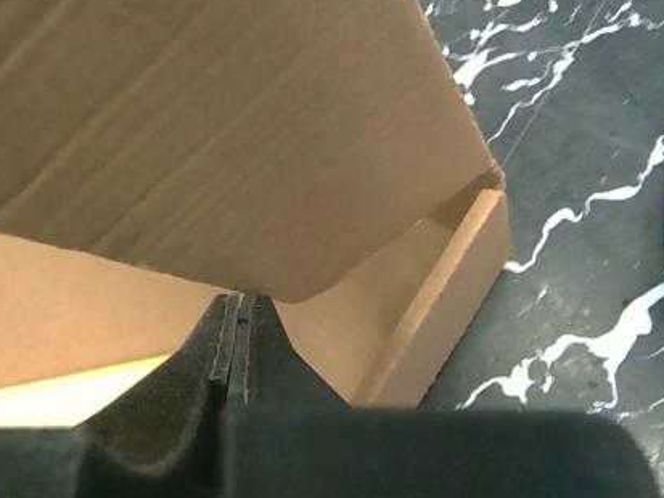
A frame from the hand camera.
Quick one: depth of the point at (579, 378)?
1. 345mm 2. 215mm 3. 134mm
2.
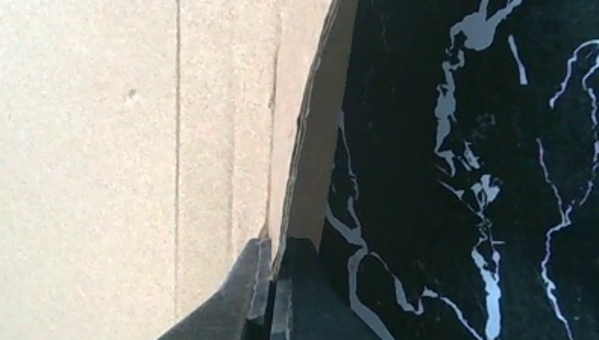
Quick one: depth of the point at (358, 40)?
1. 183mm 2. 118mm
1.
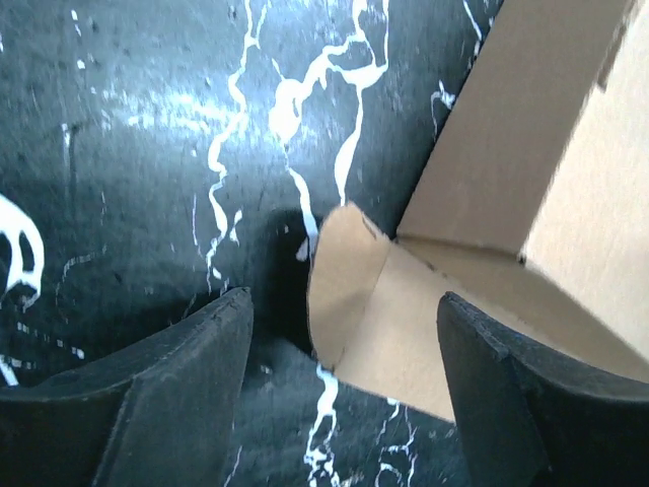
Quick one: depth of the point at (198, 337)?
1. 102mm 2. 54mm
1.
